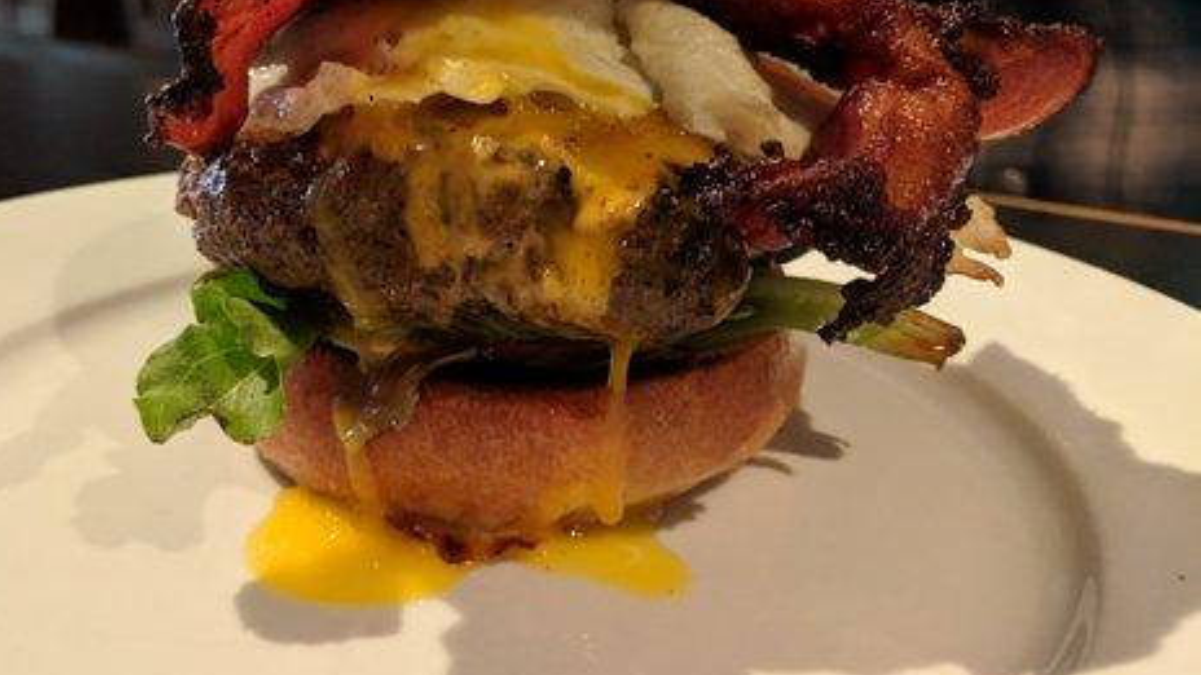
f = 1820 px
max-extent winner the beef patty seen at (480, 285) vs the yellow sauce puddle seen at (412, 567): beef patty
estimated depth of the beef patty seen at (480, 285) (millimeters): 342
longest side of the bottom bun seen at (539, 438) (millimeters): 105
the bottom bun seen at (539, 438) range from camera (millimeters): 354
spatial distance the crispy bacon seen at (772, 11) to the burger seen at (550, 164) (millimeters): 63
